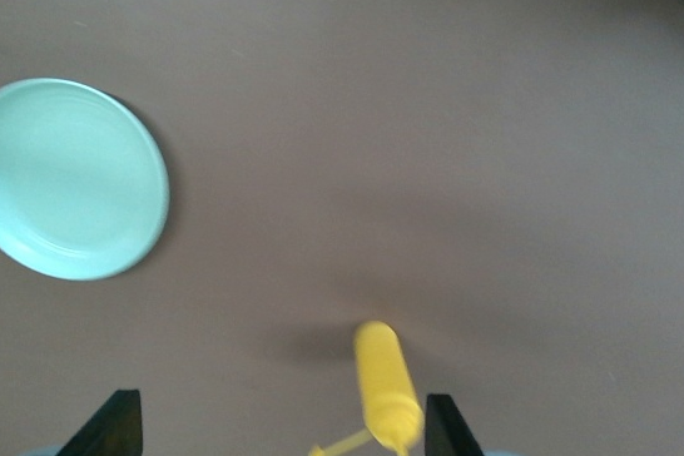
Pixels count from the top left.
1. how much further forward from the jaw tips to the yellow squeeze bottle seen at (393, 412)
Approximately 224 mm.
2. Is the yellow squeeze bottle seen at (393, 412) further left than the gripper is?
No.
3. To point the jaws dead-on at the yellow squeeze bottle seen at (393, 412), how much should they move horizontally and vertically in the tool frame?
Right 74 mm, down 121 mm.
